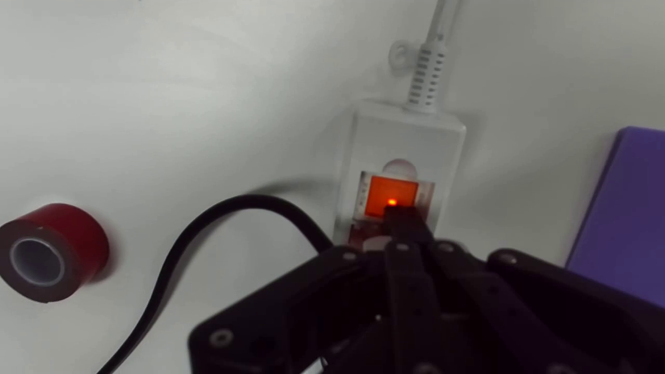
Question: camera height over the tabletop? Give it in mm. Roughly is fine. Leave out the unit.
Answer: 200

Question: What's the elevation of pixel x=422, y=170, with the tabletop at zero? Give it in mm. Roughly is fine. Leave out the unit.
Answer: 41

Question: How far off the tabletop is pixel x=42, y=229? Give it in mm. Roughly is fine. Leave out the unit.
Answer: 23

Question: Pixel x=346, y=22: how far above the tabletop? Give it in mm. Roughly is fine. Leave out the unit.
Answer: 0

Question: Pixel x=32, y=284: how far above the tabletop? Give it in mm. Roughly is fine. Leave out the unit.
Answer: 24

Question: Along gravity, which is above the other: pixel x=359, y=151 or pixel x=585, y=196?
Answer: pixel x=359, y=151

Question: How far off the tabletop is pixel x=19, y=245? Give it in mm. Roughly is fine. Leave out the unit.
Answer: 23

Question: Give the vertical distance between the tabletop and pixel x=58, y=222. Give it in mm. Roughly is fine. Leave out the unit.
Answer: 16

